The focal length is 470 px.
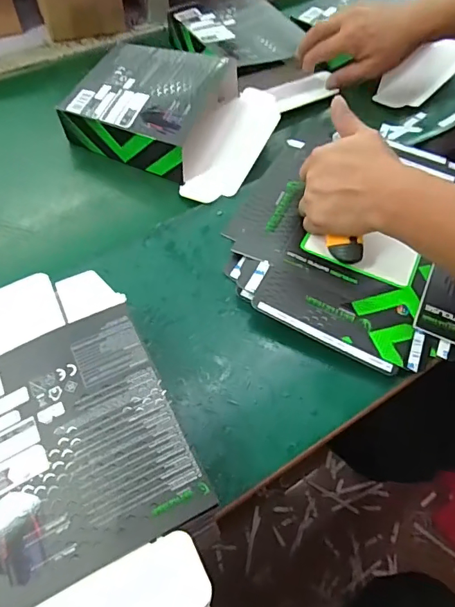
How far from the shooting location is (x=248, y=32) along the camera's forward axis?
2.378 ft

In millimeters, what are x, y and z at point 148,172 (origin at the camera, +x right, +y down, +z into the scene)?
(-104, -172, 619)

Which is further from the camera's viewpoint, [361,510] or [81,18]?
[361,510]

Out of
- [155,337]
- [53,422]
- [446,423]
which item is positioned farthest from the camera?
[446,423]

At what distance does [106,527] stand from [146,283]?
0.265 m

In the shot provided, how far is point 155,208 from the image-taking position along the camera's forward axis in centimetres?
58.3

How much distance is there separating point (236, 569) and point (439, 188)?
94.3cm

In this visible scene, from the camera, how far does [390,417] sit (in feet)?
2.328

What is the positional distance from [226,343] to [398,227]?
8.20 inches

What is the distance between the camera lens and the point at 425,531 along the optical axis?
1.095 m

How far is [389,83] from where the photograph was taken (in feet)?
2.454

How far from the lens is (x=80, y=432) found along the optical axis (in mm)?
348

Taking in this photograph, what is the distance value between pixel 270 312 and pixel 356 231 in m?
0.128

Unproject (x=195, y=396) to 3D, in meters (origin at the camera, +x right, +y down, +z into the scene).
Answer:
(-0.030, 0.086, 0.439)

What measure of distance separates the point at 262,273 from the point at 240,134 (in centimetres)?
23.1

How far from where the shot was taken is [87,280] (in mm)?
426

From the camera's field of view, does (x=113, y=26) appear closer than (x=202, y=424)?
No

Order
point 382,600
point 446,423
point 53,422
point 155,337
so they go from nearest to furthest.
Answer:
1. point 53,422
2. point 155,337
3. point 382,600
4. point 446,423

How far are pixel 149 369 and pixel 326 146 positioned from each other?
0.314 meters

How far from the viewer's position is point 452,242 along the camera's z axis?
17.45 inches

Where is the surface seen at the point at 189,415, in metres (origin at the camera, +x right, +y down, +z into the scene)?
(-0.034, 0.102, 0.427)

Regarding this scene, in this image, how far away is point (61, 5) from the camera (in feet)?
2.507

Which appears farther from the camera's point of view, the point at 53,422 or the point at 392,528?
the point at 392,528
